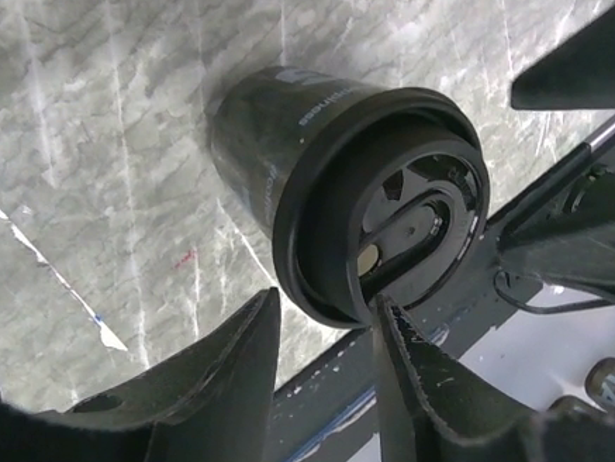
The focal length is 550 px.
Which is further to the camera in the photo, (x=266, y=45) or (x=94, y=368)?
(x=94, y=368)

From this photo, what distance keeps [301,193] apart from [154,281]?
13.4cm

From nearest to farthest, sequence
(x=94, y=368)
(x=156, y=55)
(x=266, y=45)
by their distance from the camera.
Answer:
(x=156, y=55), (x=266, y=45), (x=94, y=368)

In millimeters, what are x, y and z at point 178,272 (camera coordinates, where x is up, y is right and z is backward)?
(-21, -64, -279)

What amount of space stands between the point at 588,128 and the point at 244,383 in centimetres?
43.1

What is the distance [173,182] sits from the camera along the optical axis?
25.6 centimetres

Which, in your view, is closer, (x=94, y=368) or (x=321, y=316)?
(x=321, y=316)

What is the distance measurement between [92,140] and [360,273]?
0.124 meters

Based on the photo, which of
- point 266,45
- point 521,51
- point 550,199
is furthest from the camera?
point 550,199

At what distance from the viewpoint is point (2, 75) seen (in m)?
0.201

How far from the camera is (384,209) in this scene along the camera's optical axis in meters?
0.172

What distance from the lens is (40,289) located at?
24.3 cm

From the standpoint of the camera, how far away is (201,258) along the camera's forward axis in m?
0.283

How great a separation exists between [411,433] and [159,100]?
0.200 metres

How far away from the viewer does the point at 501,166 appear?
0.394 meters

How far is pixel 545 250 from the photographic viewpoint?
0.497 ft

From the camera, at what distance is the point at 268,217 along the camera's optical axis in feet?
0.636

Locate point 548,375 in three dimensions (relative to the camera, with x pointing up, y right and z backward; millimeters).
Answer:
(-171, 285, -630)

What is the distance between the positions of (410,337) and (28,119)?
173 mm

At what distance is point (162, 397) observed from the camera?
0.263 ft

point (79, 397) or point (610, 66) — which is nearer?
point (610, 66)

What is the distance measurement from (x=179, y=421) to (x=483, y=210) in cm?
15.6

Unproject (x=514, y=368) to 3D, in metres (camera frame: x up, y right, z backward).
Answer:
(-0.145, 0.218, -0.563)
